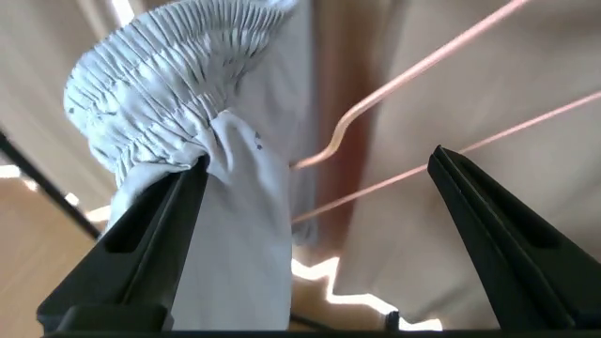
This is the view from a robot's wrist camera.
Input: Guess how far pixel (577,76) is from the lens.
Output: 0.253m
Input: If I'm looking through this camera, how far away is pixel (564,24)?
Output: 0.236m
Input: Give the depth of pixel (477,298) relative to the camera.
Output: 0.627m
